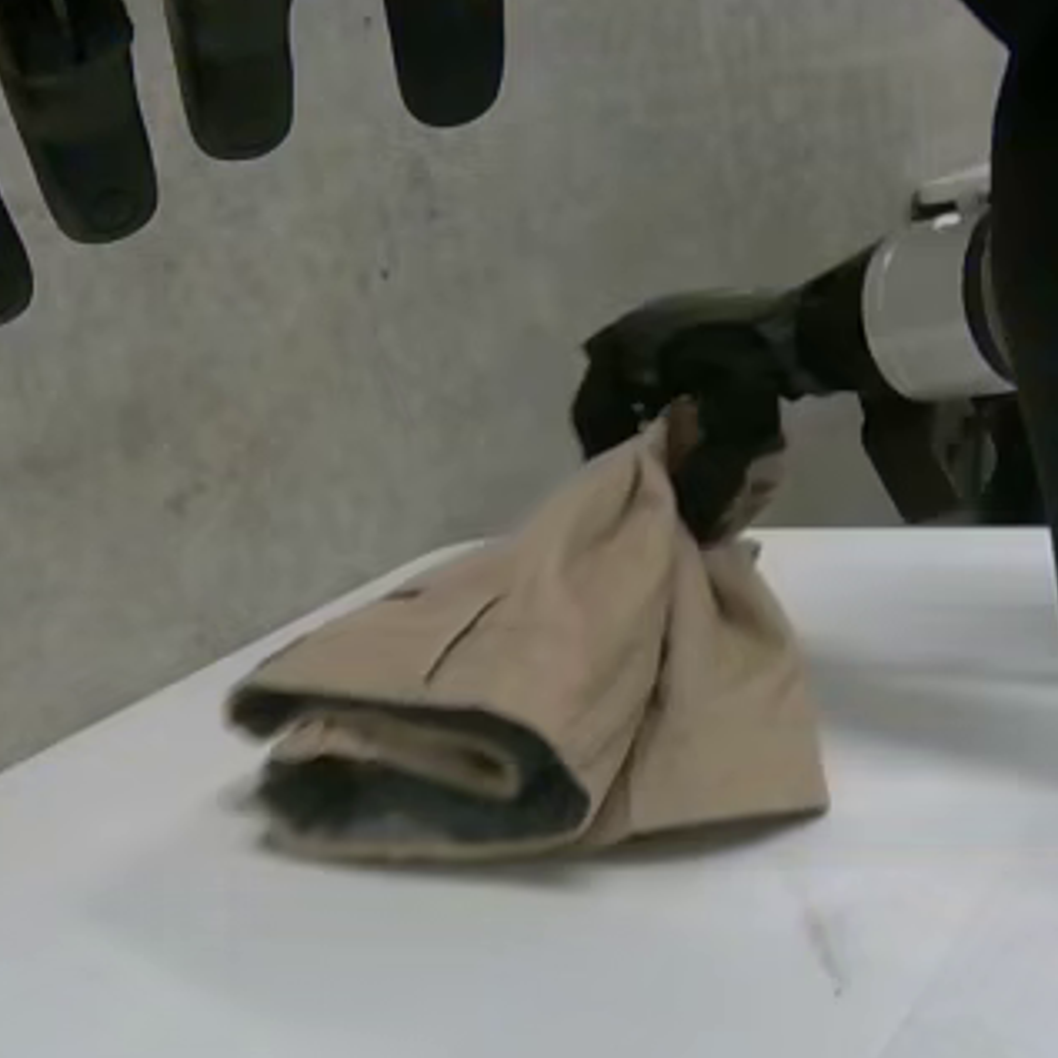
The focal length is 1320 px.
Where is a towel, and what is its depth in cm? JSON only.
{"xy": [585, 685], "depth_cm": 47.6}
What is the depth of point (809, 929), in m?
0.421
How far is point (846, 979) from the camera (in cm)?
39.3
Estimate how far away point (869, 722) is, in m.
0.551
